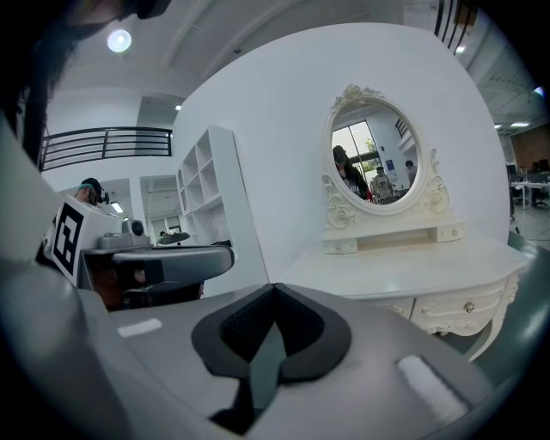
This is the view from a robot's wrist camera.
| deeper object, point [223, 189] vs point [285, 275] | point [223, 189] |
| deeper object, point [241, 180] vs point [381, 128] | point [241, 180] |
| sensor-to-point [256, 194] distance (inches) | 41 |
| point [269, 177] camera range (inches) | 37 |
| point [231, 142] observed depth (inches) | 41 |
